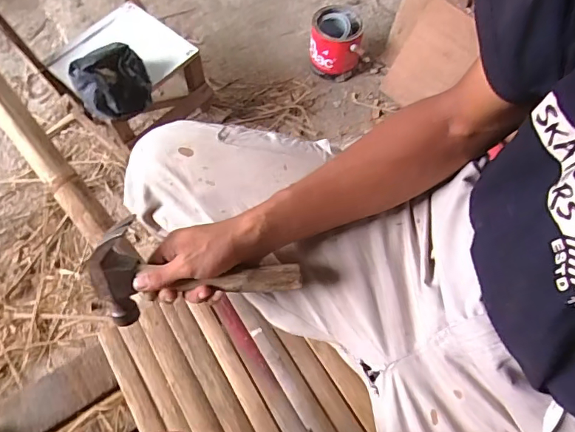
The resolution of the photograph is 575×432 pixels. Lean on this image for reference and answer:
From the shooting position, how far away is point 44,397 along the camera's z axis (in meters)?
0.52

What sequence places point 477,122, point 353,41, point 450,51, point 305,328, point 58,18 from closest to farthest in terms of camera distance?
point 477,122
point 305,328
point 450,51
point 353,41
point 58,18

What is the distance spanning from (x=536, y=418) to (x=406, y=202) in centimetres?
23.0

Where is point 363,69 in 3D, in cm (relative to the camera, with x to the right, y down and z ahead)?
(23.6, -45.3, 140.6)

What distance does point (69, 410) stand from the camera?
0.52 m

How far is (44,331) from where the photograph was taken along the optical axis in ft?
3.28

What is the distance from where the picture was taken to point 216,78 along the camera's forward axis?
1370 millimetres

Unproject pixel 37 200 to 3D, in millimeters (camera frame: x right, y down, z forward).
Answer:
(-643, -41, 1171)

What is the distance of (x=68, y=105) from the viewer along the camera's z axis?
127.8cm

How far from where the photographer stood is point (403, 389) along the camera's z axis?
459mm

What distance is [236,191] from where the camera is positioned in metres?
0.52

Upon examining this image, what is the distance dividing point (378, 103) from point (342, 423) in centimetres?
105.0

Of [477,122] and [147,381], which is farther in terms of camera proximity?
[147,381]

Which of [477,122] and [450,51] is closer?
[477,122]

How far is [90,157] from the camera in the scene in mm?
1238

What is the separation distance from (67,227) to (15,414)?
27.38 inches

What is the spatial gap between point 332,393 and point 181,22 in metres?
1.32

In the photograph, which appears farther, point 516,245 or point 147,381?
point 147,381

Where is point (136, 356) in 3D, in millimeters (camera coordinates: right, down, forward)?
(-179, 167, 541)

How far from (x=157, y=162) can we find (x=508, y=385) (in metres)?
0.42

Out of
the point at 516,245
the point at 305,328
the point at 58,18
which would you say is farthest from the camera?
the point at 58,18

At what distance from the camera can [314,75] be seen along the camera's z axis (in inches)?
55.08

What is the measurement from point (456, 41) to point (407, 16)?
0.733 ft
